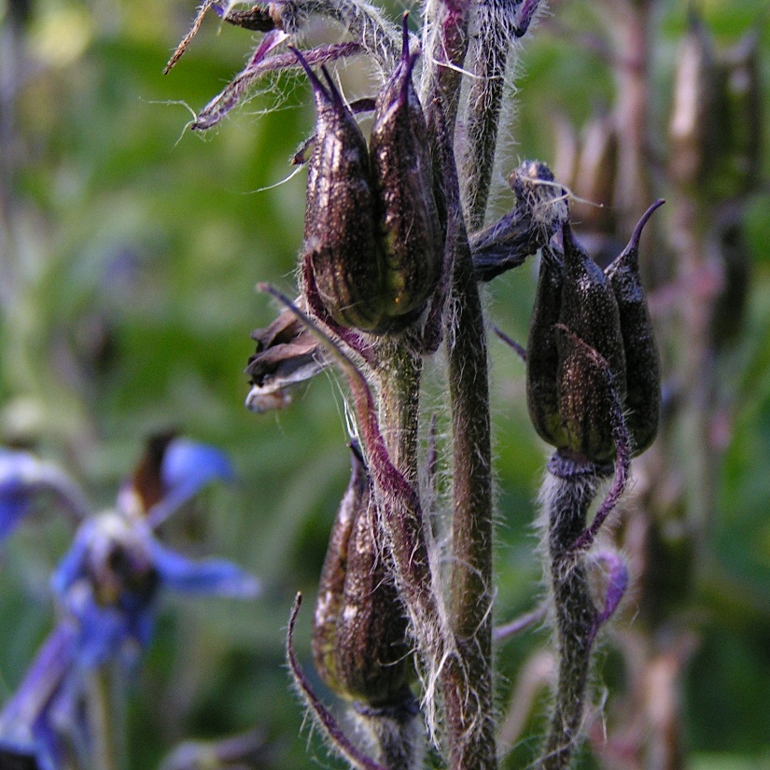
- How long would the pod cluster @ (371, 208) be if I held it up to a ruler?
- 1.7 centimeters
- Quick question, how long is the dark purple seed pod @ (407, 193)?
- 1.7 centimeters
